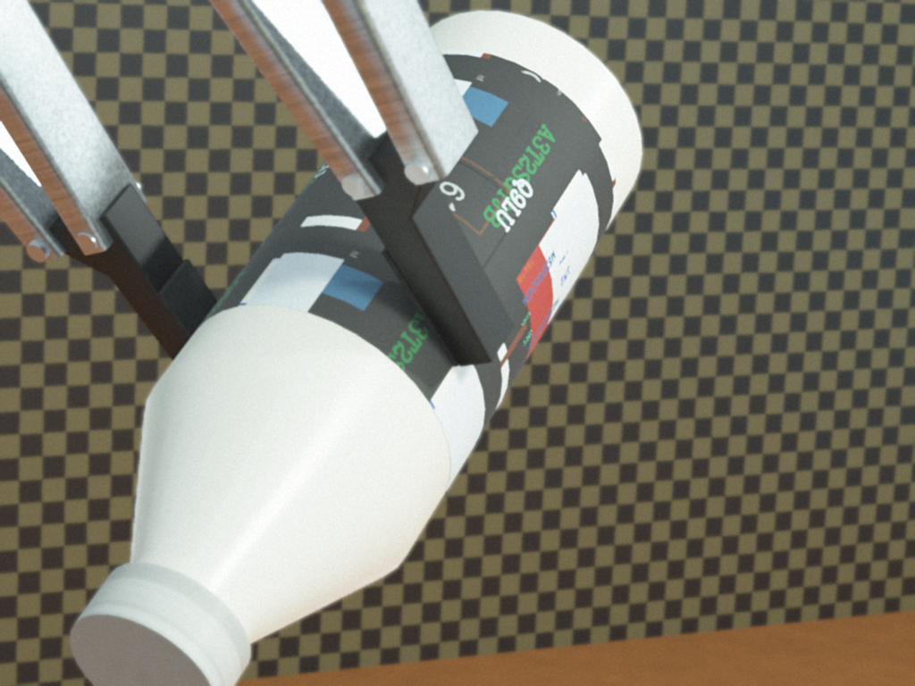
1. Next: depth of the spot at (71, 665) minus depth of the spot at (86, 221).
2.86m
2. Looking at this photo, what's the depth of the bottle @ (352, 374)?
0.44m
3. In three-dimensional space, how far apart are the bottle @ (352, 374) and the spot at (256, 95)?
2.89m
4. What is the distance between the camera and the spot at (727, 154)?
3.64m
5. How far off is the spot at (76, 674) from whoever took this picture?
3.34m
6. Work out how much farther the spot at (256, 95) lies from the camera than the spot at (270, 288) does.
2.84m
7. How far is the spot at (814, 204) from me, looking through this camera?
3.73m
8. what's the real distance the spot at (86, 221) to the spot at (814, 204)
3.32m
